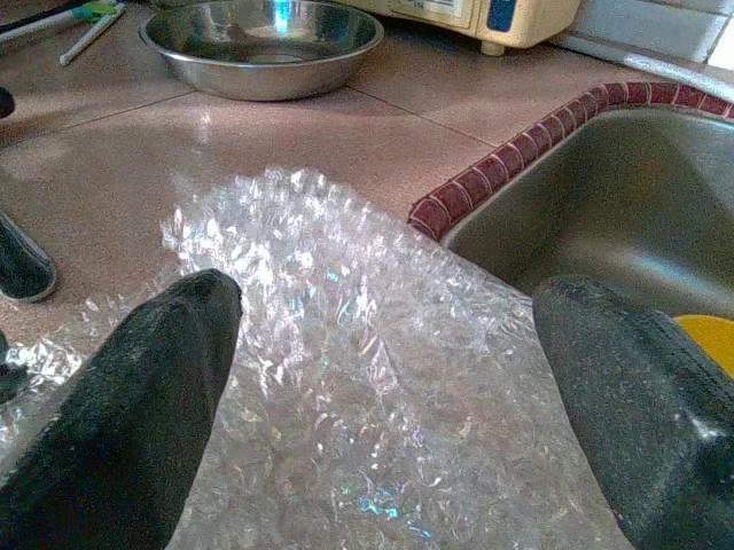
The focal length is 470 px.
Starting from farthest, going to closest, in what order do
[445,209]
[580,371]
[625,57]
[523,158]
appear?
[625,57] > [523,158] > [445,209] > [580,371]

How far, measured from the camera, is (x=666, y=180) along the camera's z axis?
368 millimetres

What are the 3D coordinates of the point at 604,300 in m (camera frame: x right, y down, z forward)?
(0.042, 0.006, 0.079)

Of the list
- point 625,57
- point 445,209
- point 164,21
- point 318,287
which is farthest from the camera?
point 625,57

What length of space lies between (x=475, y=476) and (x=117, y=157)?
23.4 centimetres

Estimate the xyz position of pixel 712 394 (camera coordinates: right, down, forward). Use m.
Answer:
(0.044, 0.016, 0.058)

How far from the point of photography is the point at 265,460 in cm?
9.5

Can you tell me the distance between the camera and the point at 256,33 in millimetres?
361

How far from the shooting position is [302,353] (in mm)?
111

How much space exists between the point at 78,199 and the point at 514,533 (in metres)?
0.217

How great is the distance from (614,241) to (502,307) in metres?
0.339

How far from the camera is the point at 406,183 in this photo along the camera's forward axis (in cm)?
23.5

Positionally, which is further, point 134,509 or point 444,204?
point 444,204

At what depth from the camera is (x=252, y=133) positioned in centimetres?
26.7

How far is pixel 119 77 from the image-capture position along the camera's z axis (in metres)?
0.318

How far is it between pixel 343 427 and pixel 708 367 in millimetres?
67

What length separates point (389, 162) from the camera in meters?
0.251

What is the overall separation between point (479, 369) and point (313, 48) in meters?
0.323

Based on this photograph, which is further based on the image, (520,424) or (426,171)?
(426,171)

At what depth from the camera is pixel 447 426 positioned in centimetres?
9.8

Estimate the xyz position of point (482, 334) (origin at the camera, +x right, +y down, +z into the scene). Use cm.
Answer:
(2.9, 1.6, 11.3)

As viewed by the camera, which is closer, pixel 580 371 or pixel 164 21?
pixel 580 371

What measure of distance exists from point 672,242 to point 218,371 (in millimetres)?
417
